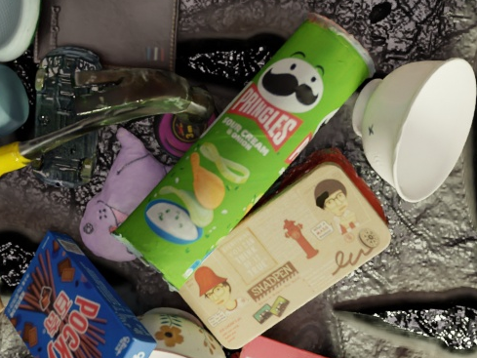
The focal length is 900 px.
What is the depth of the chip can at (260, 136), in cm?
70.1
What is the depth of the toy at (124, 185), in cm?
75.5
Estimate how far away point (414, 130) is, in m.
0.682
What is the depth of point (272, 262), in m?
0.702
